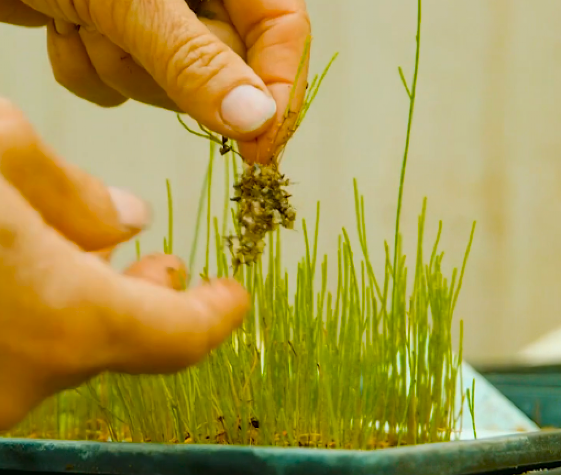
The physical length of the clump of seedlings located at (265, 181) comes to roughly 6 cm.
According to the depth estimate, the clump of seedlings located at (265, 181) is 29 cm from the camera.
